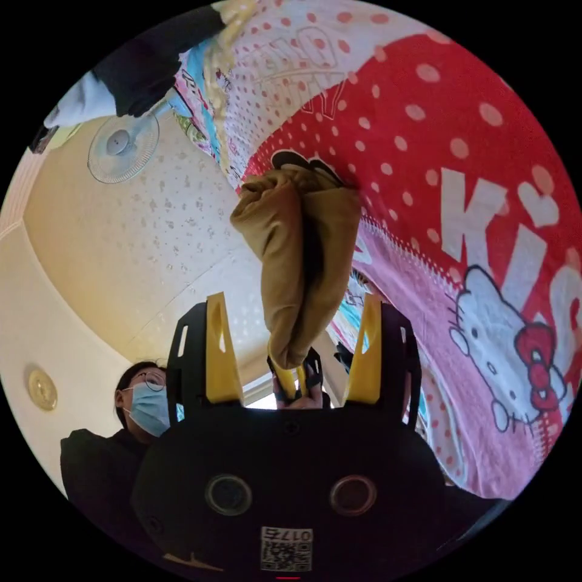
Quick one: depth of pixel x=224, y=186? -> 44.1 inches
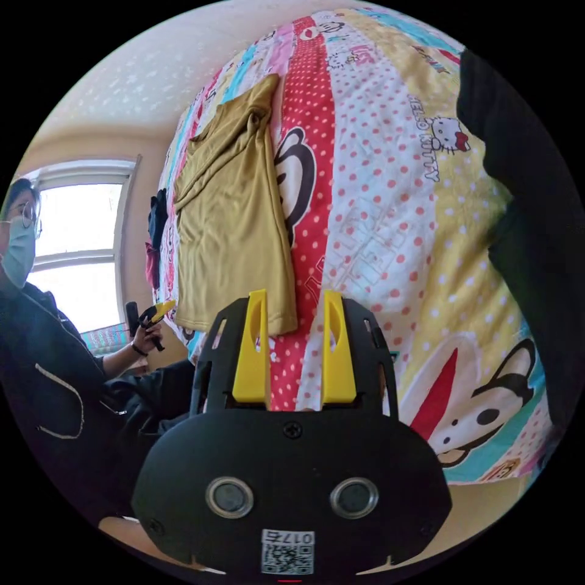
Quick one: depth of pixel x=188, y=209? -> 17.2 inches
